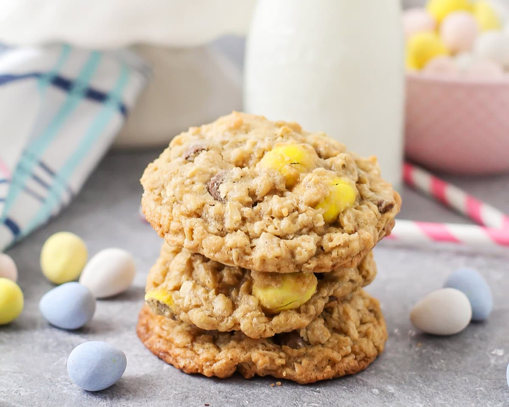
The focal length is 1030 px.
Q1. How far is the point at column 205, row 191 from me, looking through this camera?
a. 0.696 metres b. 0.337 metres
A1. b

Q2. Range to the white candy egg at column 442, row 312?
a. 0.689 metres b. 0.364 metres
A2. b

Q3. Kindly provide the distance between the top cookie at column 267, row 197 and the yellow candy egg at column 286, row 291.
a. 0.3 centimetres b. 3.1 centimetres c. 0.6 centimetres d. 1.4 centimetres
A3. b

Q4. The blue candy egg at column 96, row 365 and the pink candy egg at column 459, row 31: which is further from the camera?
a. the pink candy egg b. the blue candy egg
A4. a

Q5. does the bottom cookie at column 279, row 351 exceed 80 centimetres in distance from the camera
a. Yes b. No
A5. b

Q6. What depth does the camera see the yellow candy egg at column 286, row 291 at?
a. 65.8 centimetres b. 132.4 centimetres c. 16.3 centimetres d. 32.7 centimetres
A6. d

